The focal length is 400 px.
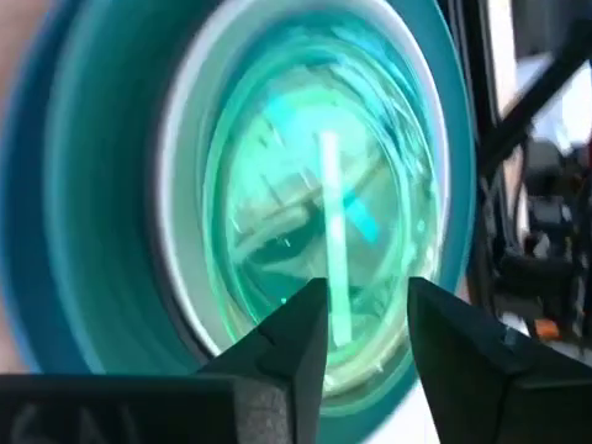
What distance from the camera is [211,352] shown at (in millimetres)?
134

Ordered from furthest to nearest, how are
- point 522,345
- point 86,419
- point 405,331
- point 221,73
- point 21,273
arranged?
point 405,331
point 221,73
point 21,273
point 522,345
point 86,419

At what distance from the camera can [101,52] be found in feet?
0.36

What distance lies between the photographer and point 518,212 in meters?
0.39

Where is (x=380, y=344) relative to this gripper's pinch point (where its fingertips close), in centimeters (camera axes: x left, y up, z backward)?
(-2.6, -4.6, -9.8)

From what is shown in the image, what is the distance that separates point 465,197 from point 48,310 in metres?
0.23

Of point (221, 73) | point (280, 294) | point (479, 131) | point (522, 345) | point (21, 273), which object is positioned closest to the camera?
point (522, 345)

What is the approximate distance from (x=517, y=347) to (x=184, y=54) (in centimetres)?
11.5

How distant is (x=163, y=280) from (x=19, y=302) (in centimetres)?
3.6

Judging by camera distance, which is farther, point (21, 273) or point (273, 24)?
point (273, 24)

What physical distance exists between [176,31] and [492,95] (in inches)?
10.52

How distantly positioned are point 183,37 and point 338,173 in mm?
85

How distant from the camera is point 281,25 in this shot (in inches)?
5.77

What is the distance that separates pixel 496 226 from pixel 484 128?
10.0cm

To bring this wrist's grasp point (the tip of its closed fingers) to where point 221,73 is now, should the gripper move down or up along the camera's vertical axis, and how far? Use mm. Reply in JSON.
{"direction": "up", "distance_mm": 68}

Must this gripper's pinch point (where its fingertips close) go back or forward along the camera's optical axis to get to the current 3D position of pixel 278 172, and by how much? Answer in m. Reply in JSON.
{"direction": "forward", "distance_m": 0.051}

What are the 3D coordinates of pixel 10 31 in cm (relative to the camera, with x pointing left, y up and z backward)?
(8.5, 5.7, -12.4)

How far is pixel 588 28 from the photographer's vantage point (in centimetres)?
22.3

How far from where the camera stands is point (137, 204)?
12.1 cm

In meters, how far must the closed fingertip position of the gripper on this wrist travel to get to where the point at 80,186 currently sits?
0.08

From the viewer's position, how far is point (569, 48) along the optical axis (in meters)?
0.23

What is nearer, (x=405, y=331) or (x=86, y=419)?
(x=86, y=419)

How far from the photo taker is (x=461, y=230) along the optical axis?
0.817 feet

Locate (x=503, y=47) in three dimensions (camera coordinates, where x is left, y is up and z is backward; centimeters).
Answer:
(-18.1, 15.2, -33.0)

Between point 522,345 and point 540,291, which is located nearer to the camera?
point 522,345

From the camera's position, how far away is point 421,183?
0.22 m

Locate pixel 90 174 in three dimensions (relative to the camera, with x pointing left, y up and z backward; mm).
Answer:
(55, 13, -112)
